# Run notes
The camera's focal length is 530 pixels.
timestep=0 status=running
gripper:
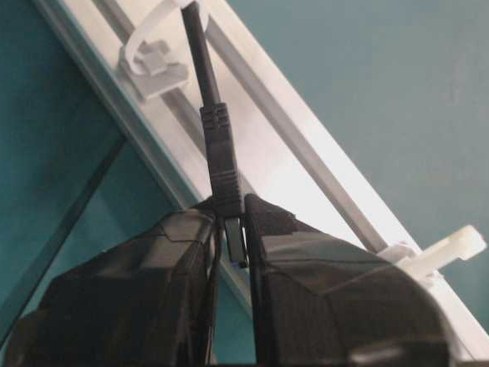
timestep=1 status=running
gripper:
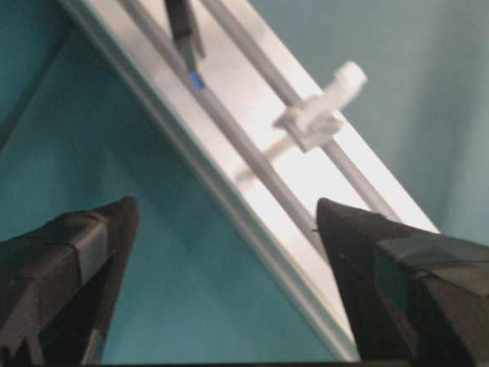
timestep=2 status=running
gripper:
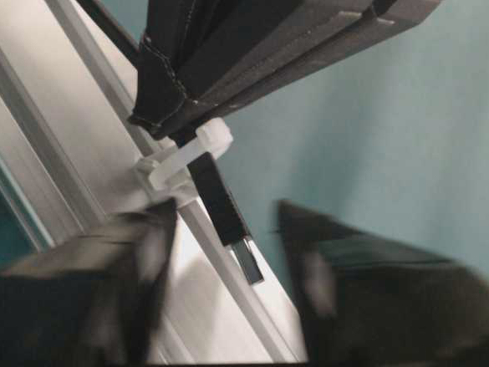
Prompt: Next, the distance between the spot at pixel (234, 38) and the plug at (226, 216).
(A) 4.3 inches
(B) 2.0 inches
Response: B

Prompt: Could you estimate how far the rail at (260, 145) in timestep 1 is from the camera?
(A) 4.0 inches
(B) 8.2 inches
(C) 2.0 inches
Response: B

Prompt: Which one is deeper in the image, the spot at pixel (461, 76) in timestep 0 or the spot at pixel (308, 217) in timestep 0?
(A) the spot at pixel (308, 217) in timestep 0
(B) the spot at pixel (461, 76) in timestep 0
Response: B

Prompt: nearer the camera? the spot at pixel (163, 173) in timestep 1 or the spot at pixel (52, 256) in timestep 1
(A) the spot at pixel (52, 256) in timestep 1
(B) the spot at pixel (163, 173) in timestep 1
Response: A

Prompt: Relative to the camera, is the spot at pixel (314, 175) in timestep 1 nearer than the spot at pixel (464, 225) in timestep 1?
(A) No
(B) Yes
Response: B

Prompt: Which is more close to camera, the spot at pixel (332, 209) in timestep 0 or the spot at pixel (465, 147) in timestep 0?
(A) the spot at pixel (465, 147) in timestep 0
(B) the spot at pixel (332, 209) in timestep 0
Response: B

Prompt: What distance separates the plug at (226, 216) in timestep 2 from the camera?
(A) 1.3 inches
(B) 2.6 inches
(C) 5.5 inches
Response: C

